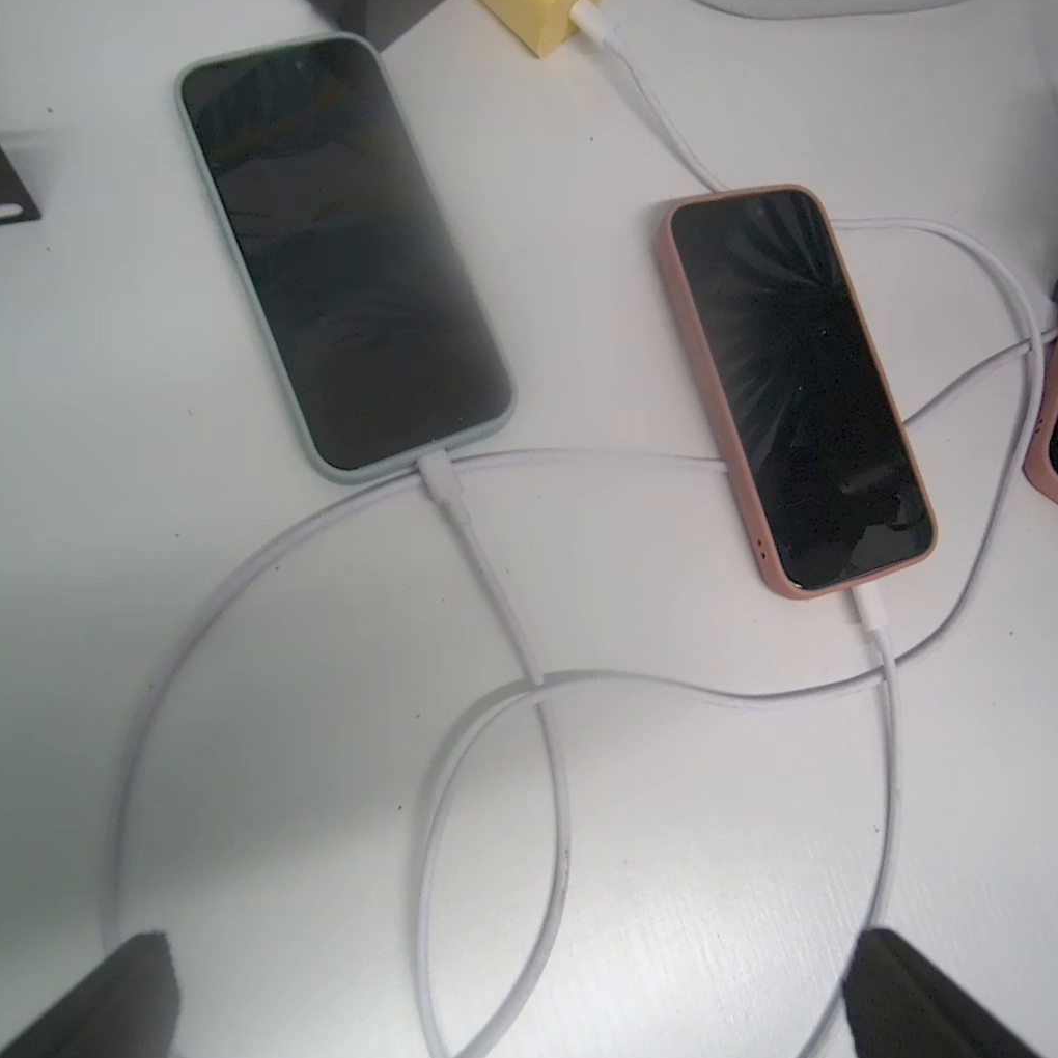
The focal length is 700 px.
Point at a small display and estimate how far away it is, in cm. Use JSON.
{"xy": [340, 237], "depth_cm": 23.7}
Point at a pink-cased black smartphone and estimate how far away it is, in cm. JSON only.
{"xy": [776, 336], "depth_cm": 26.6}
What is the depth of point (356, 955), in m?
0.204
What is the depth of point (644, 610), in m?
0.247
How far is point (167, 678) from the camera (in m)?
0.207
